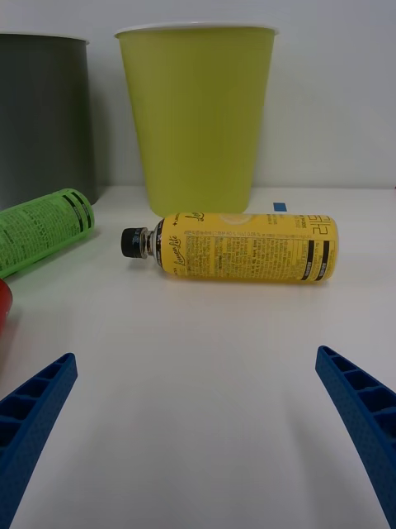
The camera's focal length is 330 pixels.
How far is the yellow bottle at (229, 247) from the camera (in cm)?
31.3
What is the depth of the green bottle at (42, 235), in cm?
36.6
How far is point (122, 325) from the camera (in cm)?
27.6
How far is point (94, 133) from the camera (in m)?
0.57
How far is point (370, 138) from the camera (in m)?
0.54
